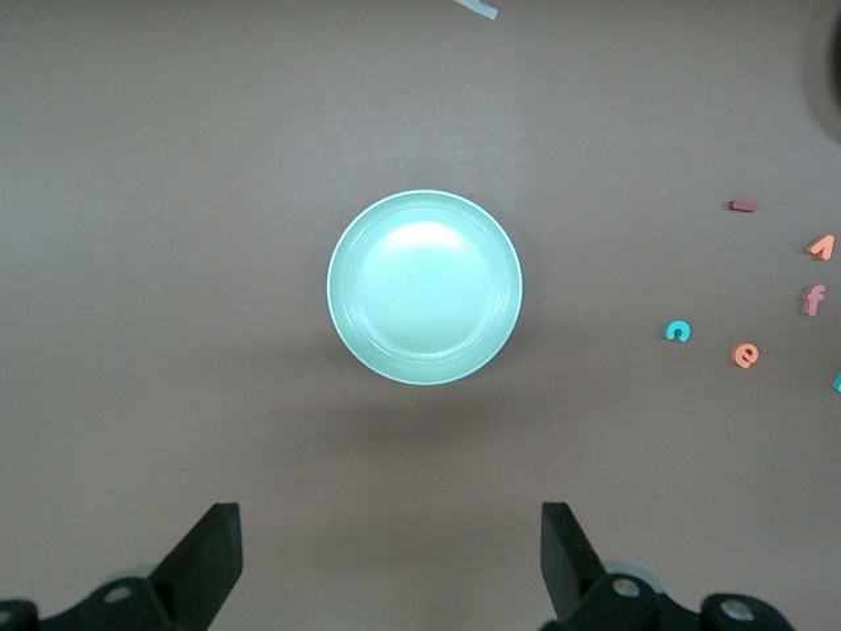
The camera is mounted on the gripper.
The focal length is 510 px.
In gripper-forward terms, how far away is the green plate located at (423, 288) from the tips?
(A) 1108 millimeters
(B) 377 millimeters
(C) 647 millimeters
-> B
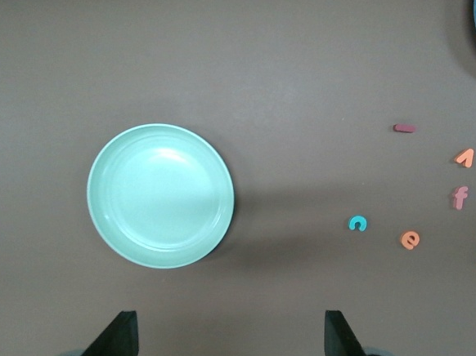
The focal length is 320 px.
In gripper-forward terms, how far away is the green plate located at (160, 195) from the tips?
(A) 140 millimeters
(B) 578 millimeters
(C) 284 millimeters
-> C
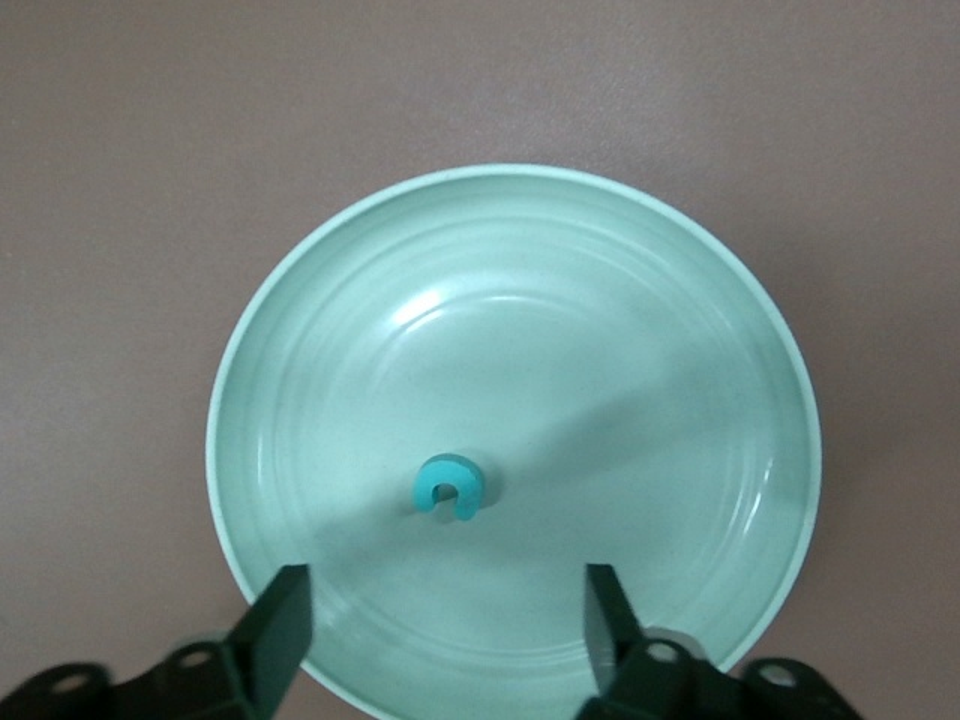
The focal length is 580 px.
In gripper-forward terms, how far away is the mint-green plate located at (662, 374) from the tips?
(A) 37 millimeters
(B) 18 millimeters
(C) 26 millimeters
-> A
